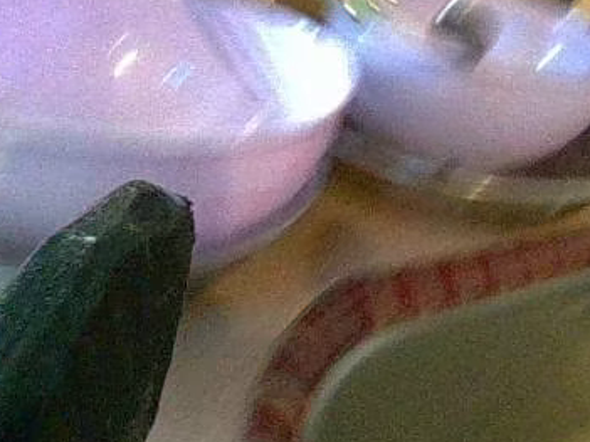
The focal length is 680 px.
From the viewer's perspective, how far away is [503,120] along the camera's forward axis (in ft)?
0.83

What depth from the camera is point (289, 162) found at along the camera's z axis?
18.4 cm

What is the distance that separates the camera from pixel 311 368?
0.20 metres

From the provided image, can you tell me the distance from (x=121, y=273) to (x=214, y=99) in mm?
178

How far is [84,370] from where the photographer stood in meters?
0.07

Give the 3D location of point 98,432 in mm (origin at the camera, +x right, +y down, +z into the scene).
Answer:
(-19, 21, 72)

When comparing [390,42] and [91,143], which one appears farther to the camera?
[390,42]

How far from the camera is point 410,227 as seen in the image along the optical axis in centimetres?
25.8

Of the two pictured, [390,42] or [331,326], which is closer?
[331,326]

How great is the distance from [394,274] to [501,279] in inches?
1.75

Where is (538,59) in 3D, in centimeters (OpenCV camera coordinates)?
(12.1, -8.0, 32.0)

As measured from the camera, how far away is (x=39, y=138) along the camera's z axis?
0.515ft

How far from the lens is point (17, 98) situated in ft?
0.79

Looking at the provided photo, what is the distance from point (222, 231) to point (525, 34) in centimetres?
22.4

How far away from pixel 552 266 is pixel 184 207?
8.06 inches

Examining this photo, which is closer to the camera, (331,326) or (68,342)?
(68,342)

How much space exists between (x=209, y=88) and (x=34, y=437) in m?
0.20

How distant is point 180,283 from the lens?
94mm

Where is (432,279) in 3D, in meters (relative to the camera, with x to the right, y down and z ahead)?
(0.049, 0.021, 0.239)

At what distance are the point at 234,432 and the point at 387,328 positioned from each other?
70 millimetres

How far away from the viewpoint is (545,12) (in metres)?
0.33

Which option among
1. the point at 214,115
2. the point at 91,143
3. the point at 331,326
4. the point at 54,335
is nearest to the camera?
the point at 54,335

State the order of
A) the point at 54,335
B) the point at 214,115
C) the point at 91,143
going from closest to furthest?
the point at 54,335 → the point at 91,143 → the point at 214,115
